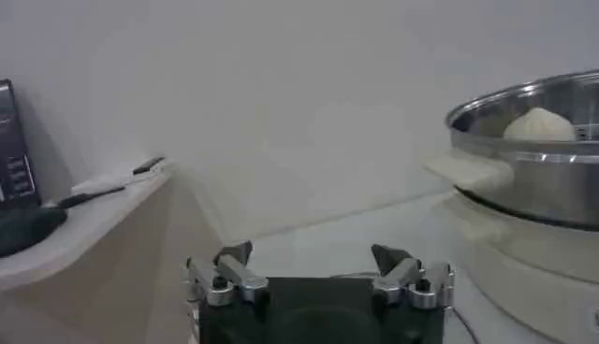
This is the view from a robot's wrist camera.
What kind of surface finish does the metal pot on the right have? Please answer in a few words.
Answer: Smooth and shiny.
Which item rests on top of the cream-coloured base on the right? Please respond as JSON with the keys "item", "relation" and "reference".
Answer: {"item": "metal pot", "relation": "on", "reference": "cream-coloured base"}
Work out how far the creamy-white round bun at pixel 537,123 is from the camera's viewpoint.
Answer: about 378 millimetres
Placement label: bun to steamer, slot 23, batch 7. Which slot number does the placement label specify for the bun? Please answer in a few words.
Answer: Slot 23.
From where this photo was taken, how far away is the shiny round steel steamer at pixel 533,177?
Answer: about 261 millimetres
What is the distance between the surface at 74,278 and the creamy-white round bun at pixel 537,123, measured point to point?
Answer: about 983 millimetres
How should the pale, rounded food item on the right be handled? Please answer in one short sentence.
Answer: It should be gripped gently so that its soft shape is not crushed.
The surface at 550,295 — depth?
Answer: about 296 millimetres
